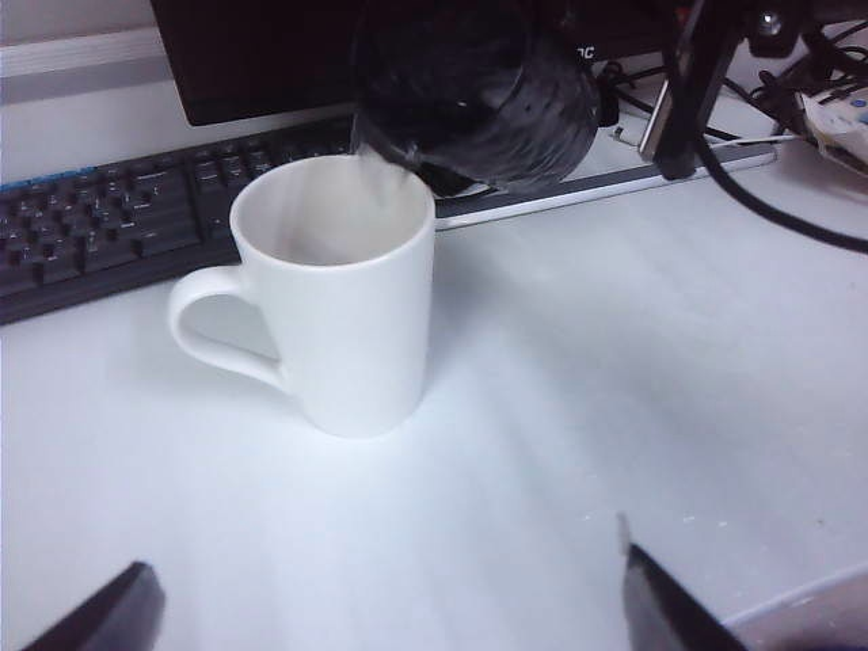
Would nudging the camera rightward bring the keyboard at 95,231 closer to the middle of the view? no
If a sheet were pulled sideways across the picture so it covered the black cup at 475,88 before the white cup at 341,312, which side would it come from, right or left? right
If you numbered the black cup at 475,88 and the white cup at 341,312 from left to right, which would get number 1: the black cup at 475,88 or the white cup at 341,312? the white cup
